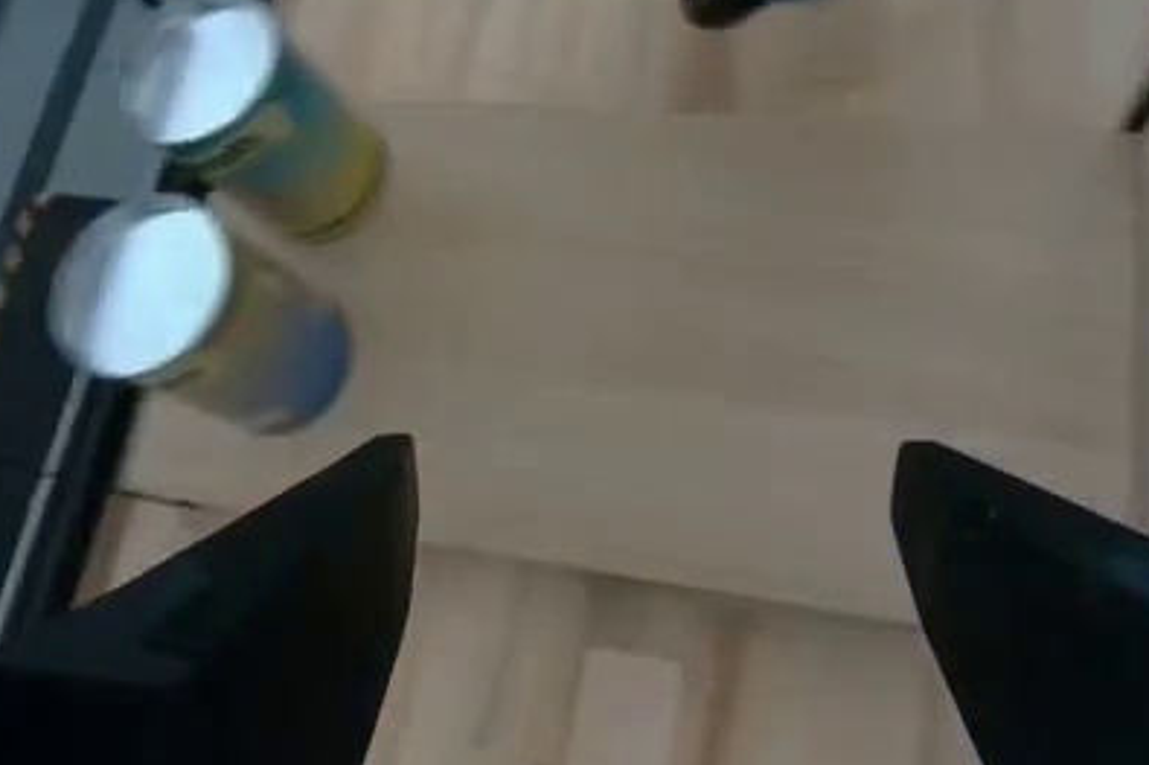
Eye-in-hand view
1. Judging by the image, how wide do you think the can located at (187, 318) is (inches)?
Around 2.3 in, I'd say.
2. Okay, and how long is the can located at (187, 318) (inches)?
Somewhere around 4.5 in.
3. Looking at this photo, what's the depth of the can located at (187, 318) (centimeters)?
I'd estimate 31.6 cm.
